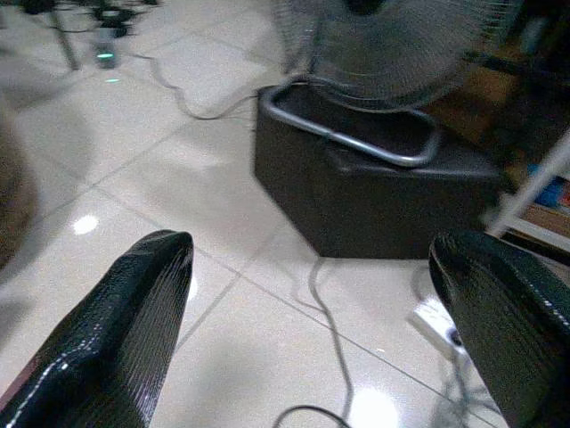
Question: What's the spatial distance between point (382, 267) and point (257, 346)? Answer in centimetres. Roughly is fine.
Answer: Around 39 centimetres.

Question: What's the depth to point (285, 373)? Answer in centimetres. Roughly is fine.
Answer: I'd estimate 78 centimetres.

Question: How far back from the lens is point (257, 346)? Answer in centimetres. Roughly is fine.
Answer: Approximately 81 centimetres.

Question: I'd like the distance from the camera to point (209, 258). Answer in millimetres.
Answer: Estimated at 962 millimetres.

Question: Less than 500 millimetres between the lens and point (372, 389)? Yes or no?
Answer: No

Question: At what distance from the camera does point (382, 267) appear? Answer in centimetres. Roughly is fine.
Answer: It's 97 centimetres away.

